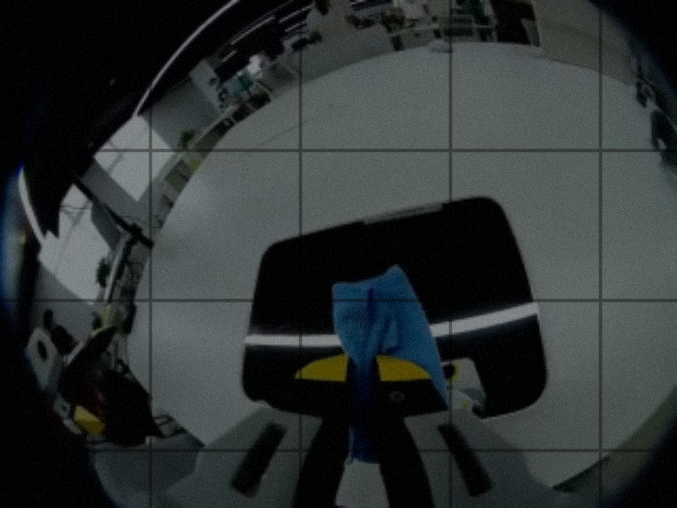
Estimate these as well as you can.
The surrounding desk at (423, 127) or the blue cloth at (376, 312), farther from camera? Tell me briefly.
The surrounding desk lies farther out.
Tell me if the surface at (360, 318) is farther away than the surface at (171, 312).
No.
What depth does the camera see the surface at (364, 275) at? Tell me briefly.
That's 0.160m.
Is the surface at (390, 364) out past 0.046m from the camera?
Yes.
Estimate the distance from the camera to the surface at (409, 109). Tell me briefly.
The camera is 0.271m from the surface at (409, 109).
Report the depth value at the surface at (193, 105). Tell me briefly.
Close to 3.278m.
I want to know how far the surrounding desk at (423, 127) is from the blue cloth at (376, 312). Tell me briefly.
It comes to 0.239m.
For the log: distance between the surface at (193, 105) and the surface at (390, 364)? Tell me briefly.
Around 6.099m, point to point.
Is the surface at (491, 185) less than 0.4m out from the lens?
Yes.
